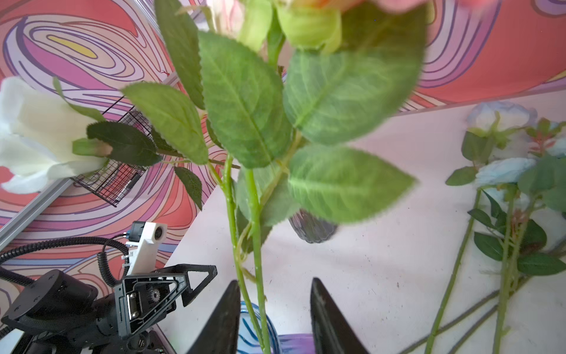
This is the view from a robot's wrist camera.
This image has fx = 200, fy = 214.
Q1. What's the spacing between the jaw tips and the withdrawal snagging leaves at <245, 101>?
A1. approximately 8.0 cm

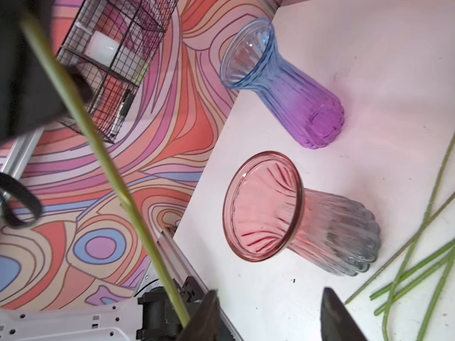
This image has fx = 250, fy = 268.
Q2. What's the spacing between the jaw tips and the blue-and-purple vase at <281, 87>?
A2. approximately 31.3 cm

